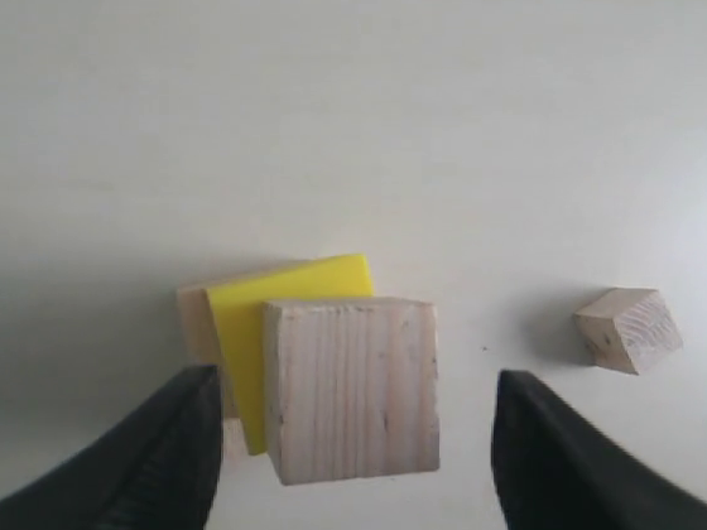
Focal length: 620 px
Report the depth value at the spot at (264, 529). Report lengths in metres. 0.364 m from the camera.
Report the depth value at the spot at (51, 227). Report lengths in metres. 0.338 m from the camera.
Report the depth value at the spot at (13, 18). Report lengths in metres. 0.334 m from the camera.
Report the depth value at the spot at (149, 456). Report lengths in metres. 0.084 m from the camera.
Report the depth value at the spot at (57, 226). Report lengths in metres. 0.339 m from the camera.
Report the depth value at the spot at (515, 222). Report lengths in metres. 0.405 m from the camera.
